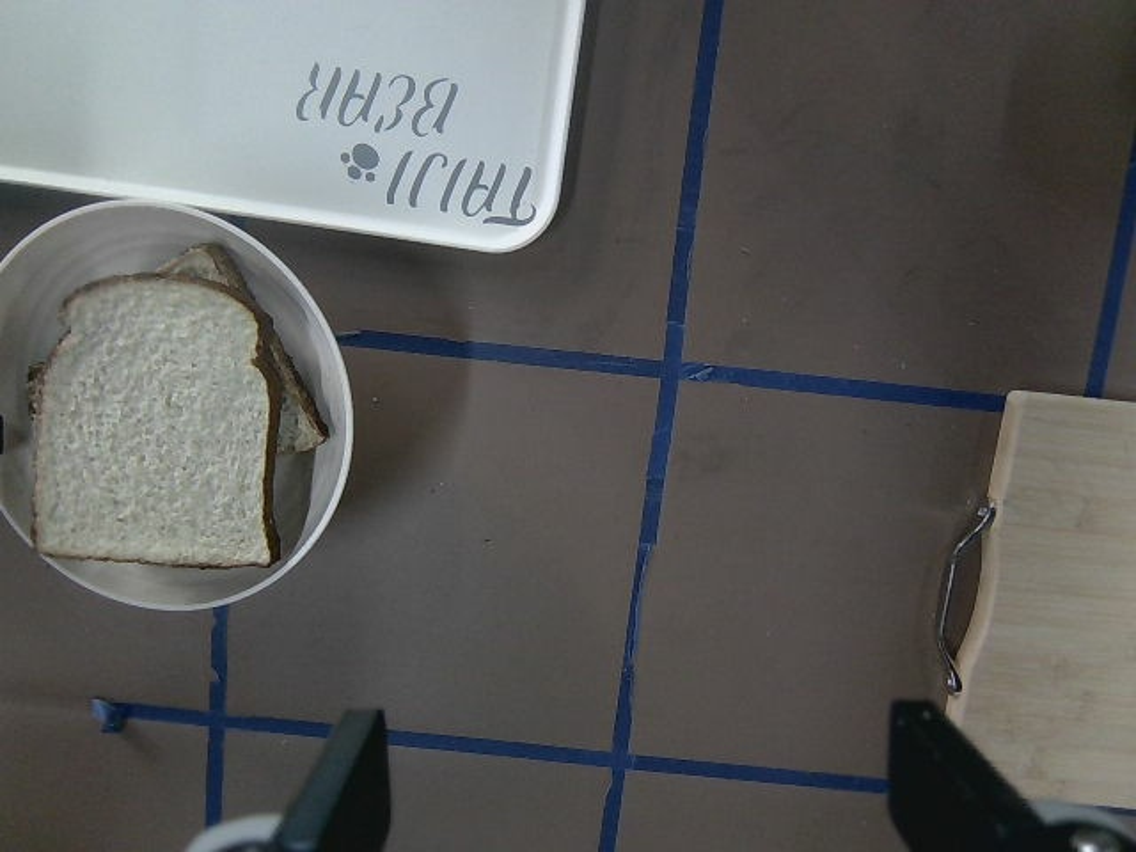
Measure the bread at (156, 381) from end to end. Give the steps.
Actual size ≈ 14.2 cm
Edges: (155, 561), (158, 275)
Size in the image = sqrt((158 - 155)^2 + (561 - 275)^2) = 286 px
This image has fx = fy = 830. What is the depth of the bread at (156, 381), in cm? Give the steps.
Distance from the camera = focal length * actual size / size in the image = 830 * 14.2 / 286 = 41.2 cm
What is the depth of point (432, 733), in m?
0.498
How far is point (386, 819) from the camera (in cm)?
14.5
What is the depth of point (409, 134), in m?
0.439
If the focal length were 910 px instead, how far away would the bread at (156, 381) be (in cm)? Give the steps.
Distance from the camera = focal length * actual size / size in the image = 910 * 14.2 / 286 = 45.2 cm
